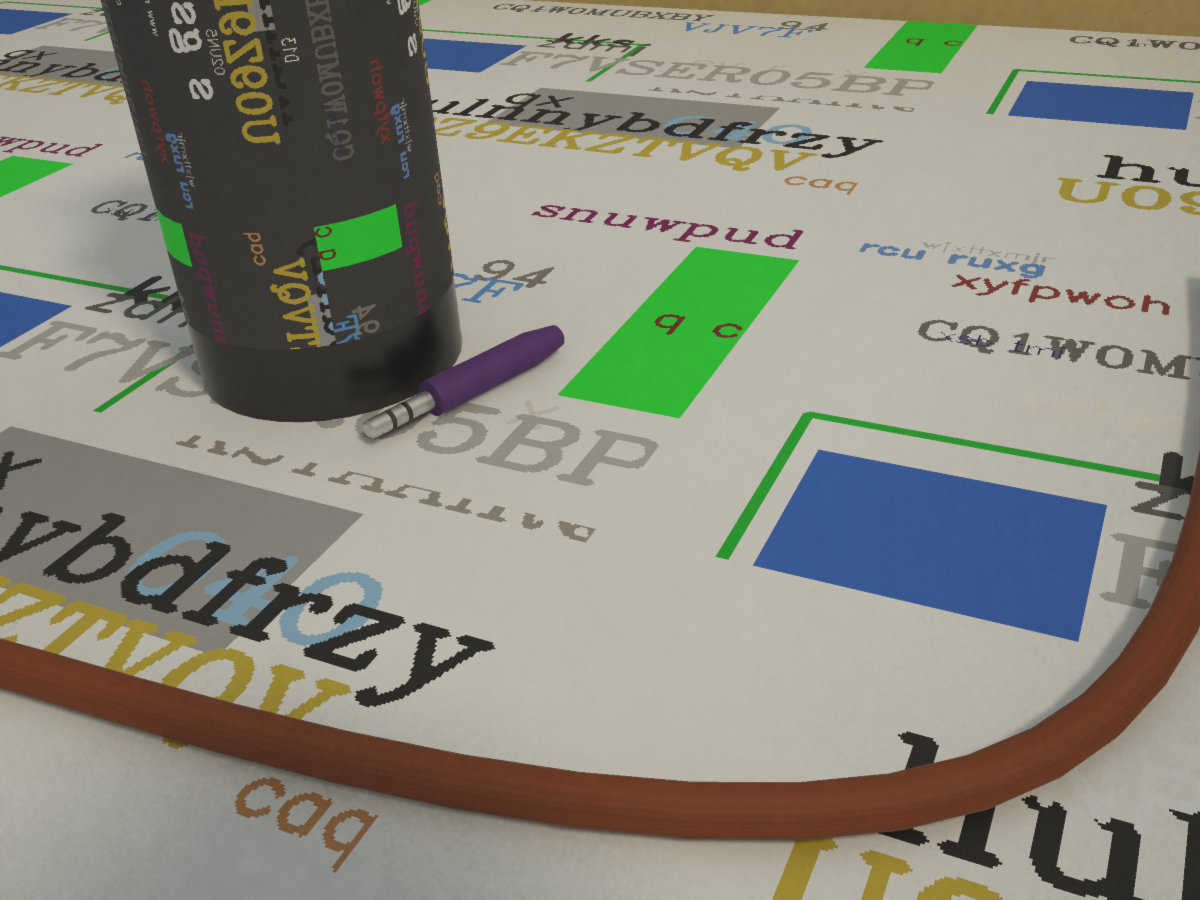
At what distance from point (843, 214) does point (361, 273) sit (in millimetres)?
128

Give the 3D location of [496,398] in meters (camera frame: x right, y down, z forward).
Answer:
(-0.019, -0.009, 0.227)

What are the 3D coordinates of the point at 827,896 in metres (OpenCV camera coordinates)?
(0.025, 0.048, 0.133)

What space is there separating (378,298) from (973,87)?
22.6cm

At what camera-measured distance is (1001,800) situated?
0.139m

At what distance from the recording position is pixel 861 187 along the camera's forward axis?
30.4 cm

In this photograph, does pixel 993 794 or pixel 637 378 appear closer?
pixel 993 794

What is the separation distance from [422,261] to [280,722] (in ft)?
0.318

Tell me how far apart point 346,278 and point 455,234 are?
86 mm

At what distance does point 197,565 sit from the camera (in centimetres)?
18.9

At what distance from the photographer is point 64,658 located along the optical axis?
16.4cm

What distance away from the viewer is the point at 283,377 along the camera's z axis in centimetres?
21.9

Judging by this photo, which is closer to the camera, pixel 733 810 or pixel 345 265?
pixel 733 810

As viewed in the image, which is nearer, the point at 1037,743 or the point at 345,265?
the point at 1037,743

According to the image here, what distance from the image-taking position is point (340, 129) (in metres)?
0.199

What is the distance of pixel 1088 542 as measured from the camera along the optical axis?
0.597 feet

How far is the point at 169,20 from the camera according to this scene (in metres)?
0.186
